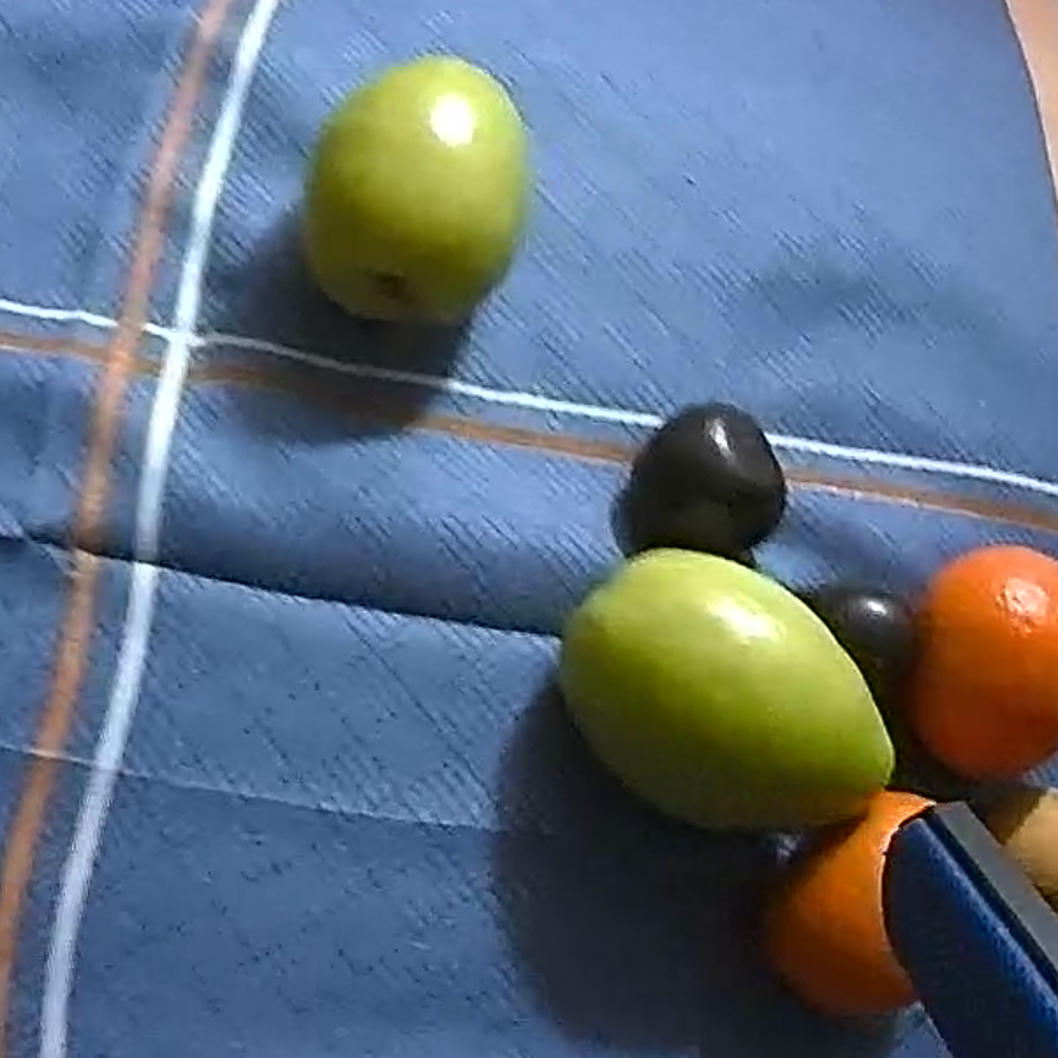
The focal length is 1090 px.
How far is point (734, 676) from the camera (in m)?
0.145
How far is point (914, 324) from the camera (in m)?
0.209
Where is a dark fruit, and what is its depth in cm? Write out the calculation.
Pixel: (703, 484)
Endpoints: (630, 475), (784, 486)
Apparent size = sqrt((784 - 630)^2 + (486 - 475)^2) = 154 px
Physical size: about 2.7 cm
Depth = focal length * physical size / apparent size = 1090 * 2.7 / 154 = 19.1 cm
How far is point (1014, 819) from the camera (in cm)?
16.3
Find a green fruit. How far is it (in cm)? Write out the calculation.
Pixel: (703, 683)
Endpoints: (626, 786), (819, 622)
Apparent size = sqrt((819 - 626)^2 + (786 - 622)^2) = 253 px
Physical size: about 3.7 cm
Depth = focal length * physical size / apparent size = 1090 * 3.7 / 253 = 15.9 cm
